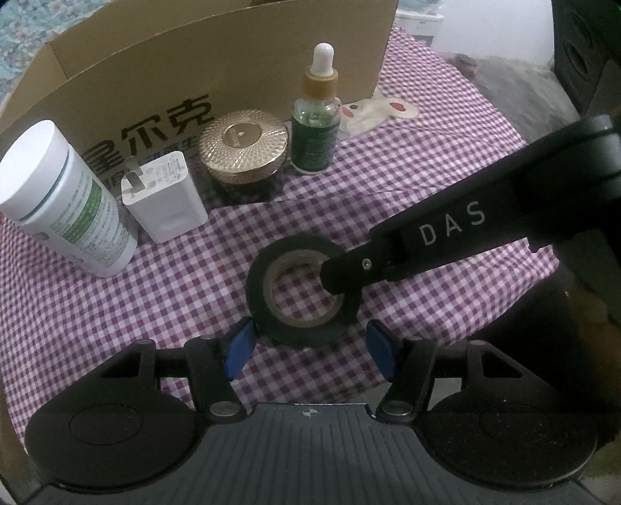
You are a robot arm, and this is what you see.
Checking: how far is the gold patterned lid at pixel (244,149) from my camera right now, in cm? 15.8cm
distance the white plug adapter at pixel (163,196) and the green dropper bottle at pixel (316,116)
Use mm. 99mm
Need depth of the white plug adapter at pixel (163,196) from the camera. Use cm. 14.5cm
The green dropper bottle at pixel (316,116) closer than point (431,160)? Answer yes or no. Yes
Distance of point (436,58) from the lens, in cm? 29.9cm
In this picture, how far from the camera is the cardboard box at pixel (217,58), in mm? 143mm
